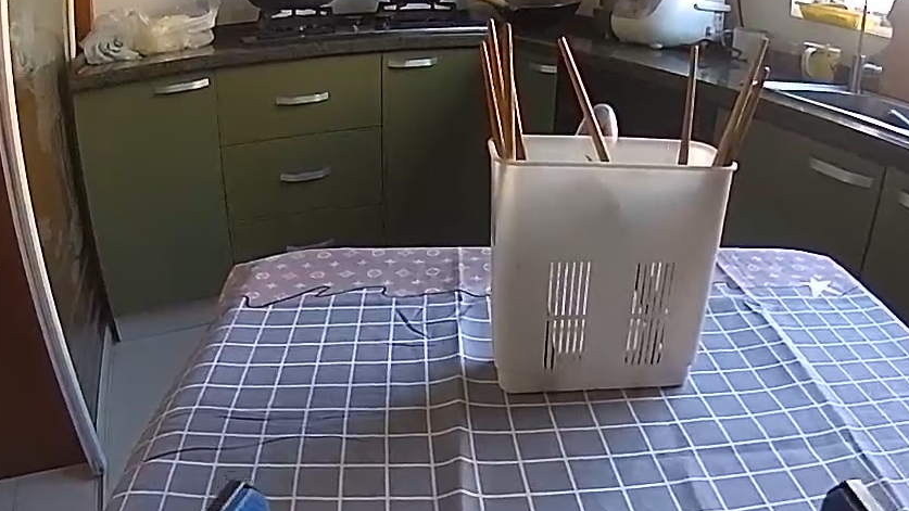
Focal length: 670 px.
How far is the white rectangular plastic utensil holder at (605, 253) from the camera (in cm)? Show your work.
Real size ≈ 13.9 cm
Edge pixels: (491, 263), (714, 265)
Size in pixels = √((714 − 491)² + (265 − 263)²) = 223 px
Depth = focal length × real size / size in pixels = 670 × 13.9 / 223 = 41.8 cm
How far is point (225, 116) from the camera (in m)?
1.60
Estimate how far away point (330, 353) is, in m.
0.47
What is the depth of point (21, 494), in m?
1.13
